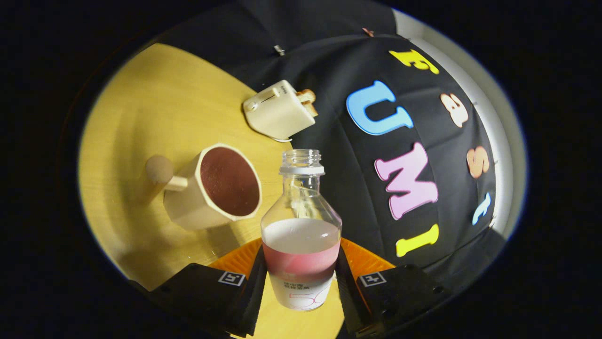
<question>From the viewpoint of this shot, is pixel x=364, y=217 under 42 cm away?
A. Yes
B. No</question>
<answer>B</answer>
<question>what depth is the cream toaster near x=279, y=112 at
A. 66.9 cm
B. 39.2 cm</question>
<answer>B</answer>
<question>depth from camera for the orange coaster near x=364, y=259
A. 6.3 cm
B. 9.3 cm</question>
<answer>B</answer>
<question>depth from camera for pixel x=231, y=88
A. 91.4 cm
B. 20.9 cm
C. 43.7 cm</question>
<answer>C</answer>
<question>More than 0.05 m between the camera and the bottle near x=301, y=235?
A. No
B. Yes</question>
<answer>B</answer>
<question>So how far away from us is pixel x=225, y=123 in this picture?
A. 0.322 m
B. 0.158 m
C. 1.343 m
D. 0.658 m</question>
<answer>A</answer>
